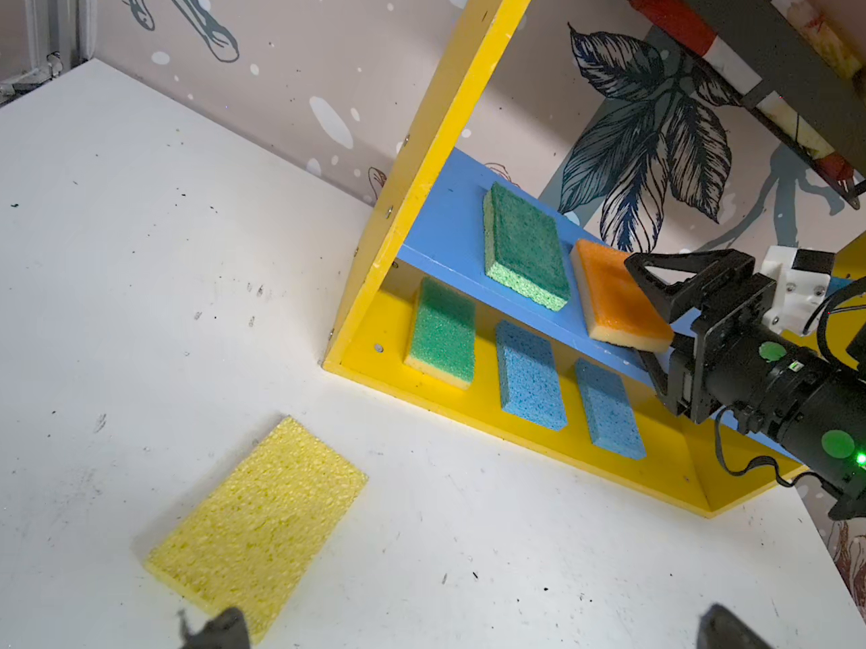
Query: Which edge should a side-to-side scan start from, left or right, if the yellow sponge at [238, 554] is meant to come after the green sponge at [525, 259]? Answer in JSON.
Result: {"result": "right"}
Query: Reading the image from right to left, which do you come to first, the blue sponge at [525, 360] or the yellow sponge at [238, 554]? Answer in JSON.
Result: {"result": "the blue sponge"}
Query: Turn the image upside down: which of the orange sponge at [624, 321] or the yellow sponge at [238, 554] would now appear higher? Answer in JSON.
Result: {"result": "the yellow sponge"}
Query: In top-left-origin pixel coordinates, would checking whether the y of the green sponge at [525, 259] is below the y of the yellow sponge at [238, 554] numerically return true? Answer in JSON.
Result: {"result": "yes"}
